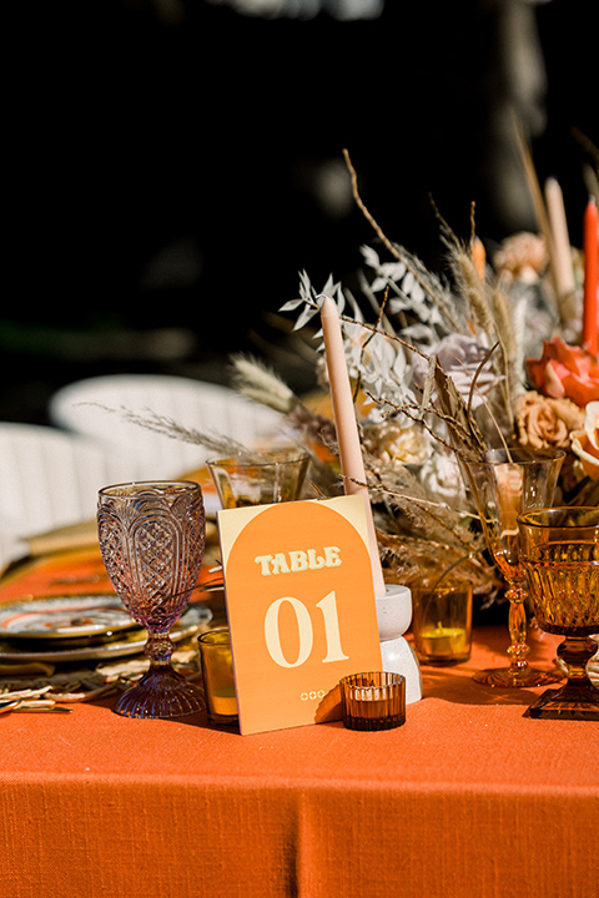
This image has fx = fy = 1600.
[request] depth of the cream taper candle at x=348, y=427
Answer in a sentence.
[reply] In camera coordinates, the cream taper candle at x=348, y=427 has a depth of 1.23 m.
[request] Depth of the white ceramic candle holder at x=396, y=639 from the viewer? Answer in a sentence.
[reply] The white ceramic candle holder at x=396, y=639 is at a depth of 1.21 m.
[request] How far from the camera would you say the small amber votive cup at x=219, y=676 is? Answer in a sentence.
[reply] By my estimate, the small amber votive cup at x=219, y=676 is 1.18 m from the camera.
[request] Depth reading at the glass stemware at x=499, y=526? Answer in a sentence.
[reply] The estimated depth of the glass stemware at x=499, y=526 from the camera is 1.23 m.
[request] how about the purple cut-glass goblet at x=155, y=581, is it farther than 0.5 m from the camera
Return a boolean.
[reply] True
